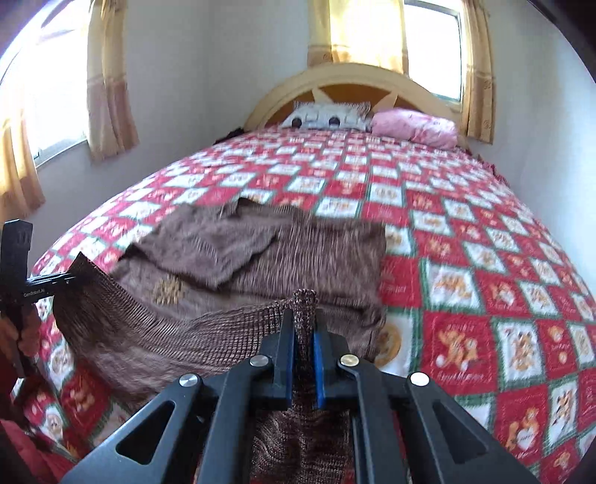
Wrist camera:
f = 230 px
- What depth does the camera see point column 304, row 232 at (m)? Number only.
= 0.342
- Is the gap between the camera and point column 468, row 195 smaller than 0.2 m? Reply YES or NO.
= NO
- At what distance from the camera does point column 387, row 152 appear (m)? Number only.
= 0.817
- If I'm looking through this camera, how far away is point column 301, row 236 (m)? Number only.
= 0.335
- Point column 335, row 355 — depth (m)? Number only.
= 0.077
- the depth at point column 212, row 103 (m)? Number only.
= 1.745
- I'd like the distance from the camera to point column 398, row 343. In m, please. Number only.
= 0.188
